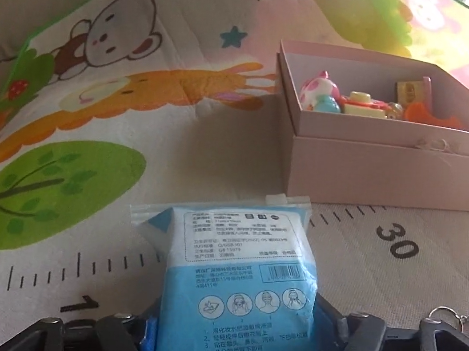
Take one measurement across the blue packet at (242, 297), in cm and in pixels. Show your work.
Real size ≈ 5.6 cm
Endpoints: (162, 302), (315, 293)
Size in pixels = √((315 − 162)² + (302 − 293)²) = 153 px
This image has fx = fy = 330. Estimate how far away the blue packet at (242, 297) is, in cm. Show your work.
Distance from the camera = focal length × real size ÷ size in pixels = 330 × 5.6 ÷ 153 = 12.1 cm
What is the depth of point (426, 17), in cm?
42.3
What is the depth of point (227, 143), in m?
0.286
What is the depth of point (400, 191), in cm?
21.7
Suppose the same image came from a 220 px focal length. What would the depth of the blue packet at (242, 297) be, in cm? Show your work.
Distance from the camera = focal length × real size ÷ size in pixels = 220 × 5.6 ÷ 153 = 8.1 cm
